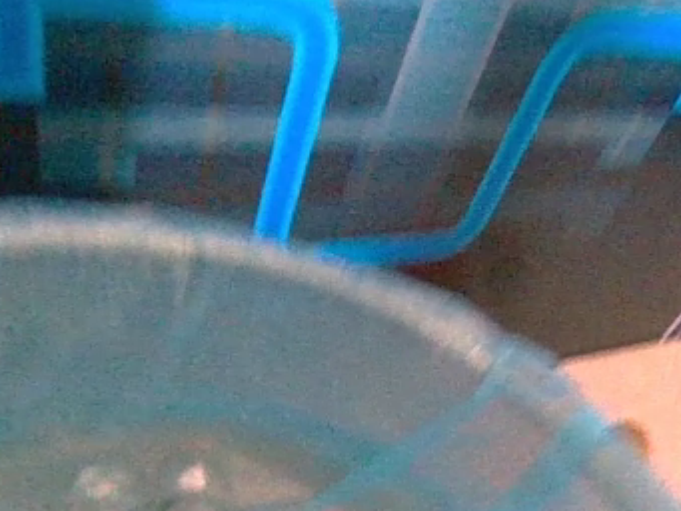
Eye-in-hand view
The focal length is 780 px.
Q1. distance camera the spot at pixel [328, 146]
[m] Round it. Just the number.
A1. 0.34

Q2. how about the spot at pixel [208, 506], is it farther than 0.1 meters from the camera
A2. Yes.

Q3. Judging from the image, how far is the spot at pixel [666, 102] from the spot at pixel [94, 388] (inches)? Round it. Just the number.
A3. 13

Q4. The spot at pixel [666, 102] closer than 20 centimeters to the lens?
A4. No.

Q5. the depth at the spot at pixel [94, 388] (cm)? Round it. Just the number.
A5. 22

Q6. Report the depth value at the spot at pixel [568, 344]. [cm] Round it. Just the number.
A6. 57

